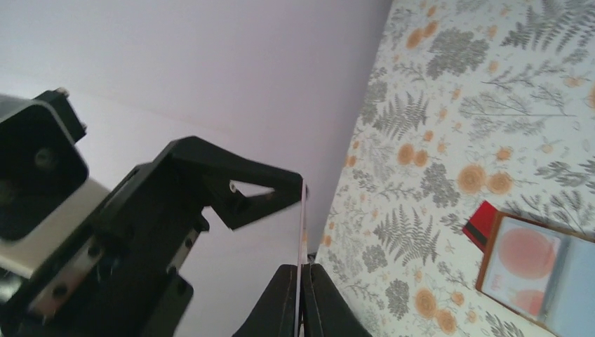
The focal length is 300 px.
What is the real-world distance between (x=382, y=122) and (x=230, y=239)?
0.460m

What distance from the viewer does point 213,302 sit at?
78.4 centimetres

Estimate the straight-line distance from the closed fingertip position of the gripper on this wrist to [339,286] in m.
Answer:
0.613

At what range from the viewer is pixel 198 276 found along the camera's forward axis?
29.61 inches

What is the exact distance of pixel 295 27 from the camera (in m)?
0.679

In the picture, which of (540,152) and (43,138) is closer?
(43,138)

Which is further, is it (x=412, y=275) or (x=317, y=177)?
(x=317, y=177)

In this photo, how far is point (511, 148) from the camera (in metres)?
0.378

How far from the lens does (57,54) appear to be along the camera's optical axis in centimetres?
54.5

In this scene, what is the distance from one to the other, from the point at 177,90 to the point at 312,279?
64.0cm

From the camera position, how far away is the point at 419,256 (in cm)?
47.4

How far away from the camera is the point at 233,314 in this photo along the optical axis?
0.814 meters

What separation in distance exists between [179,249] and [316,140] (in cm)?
61.1

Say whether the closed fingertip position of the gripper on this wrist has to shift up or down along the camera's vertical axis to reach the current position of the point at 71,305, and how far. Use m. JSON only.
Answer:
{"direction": "down", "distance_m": 0.025}

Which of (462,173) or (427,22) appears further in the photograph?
(427,22)

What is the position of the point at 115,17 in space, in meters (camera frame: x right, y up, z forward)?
(-0.345, 0.288, 0.561)

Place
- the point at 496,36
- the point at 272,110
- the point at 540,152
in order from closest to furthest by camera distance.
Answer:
the point at 540,152 → the point at 496,36 → the point at 272,110

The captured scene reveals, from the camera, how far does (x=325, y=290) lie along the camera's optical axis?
72 millimetres

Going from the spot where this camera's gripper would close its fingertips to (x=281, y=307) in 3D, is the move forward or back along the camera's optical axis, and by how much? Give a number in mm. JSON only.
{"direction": "back", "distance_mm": 31}

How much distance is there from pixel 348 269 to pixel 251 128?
0.381 metres

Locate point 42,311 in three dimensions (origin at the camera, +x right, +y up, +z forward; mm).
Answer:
(-103, -56, 120)

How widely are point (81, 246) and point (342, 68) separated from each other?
69.9 centimetres

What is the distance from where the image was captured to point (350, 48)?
2.413 ft

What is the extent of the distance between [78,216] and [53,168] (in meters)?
0.030

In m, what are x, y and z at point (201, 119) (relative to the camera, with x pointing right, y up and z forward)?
(-0.213, 0.114, 0.660)

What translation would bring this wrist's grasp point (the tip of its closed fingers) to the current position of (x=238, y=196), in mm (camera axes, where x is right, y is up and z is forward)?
(-41, 17, 99)

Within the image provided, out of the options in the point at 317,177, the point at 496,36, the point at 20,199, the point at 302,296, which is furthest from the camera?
the point at 317,177
